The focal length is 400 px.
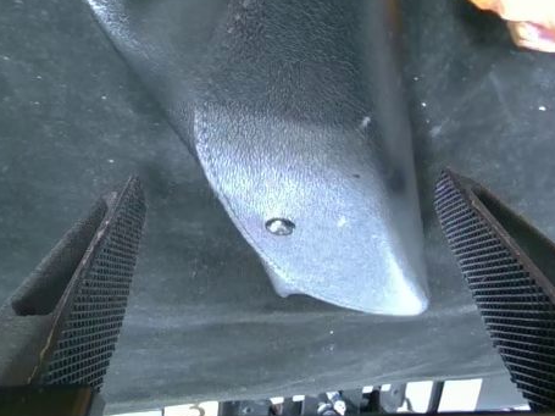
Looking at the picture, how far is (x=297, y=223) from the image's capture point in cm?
12.5

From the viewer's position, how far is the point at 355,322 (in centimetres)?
25.4

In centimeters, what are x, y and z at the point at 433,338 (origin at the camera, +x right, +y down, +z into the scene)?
(11.5, 9.7, 29.8)

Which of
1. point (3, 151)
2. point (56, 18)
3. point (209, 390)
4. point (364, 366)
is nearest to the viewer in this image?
point (56, 18)

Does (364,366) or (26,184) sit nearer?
(26,184)

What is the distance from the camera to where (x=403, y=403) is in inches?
17.74

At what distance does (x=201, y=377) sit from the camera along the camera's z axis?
0.872ft

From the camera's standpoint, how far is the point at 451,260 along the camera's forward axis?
0.736 ft

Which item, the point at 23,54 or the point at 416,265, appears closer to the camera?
the point at 23,54

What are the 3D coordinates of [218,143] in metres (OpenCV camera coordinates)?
(-0.016, -0.017, 0.104)

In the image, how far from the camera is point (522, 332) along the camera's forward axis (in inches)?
3.28

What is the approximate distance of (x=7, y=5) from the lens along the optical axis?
96 millimetres

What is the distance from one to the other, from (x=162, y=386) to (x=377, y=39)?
0.836 feet

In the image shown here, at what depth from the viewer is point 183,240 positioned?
168mm

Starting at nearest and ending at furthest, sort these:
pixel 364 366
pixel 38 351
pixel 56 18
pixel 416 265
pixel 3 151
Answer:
pixel 38 351, pixel 56 18, pixel 3 151, pixel 416 265, pixel 364 366

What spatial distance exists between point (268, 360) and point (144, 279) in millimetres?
125

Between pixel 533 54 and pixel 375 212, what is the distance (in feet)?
0.269

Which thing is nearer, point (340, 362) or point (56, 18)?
point (56, 18)

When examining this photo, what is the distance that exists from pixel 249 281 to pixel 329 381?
0.559 ft

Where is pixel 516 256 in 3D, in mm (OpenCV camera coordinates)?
(50, 10, 84)

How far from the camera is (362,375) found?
32.5cm

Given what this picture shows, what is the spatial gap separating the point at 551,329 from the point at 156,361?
0.710 feet
